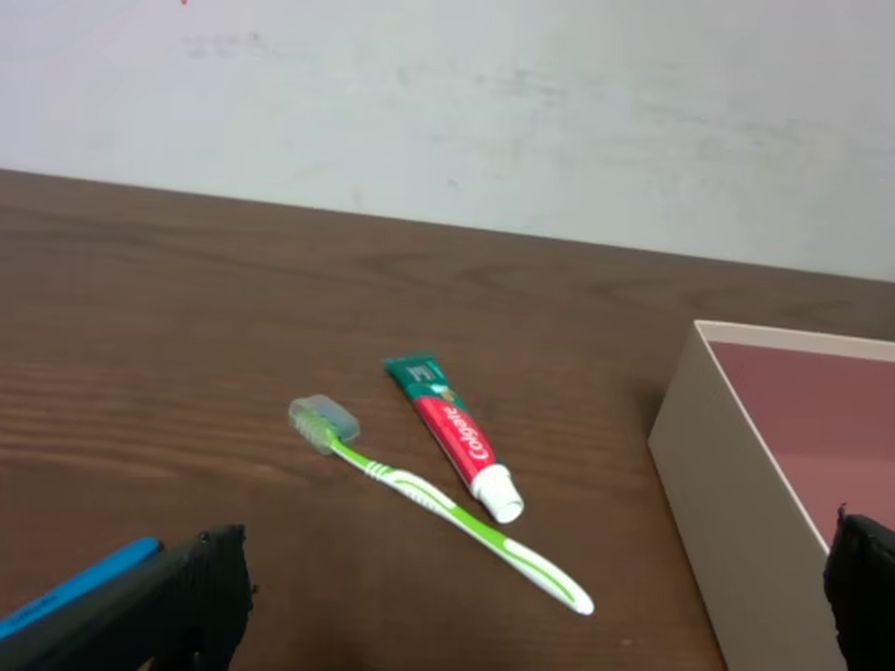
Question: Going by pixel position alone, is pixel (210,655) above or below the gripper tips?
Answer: below

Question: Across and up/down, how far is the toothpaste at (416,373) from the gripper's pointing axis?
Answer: 68 mm to the left, then 114 mm down

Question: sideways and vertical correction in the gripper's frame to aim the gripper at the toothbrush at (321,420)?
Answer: 110 mm to the left, then 112 mm down

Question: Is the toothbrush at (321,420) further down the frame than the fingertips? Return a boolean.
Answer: false

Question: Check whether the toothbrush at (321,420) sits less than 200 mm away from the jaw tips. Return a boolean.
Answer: false

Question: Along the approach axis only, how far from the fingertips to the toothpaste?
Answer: 257 mm

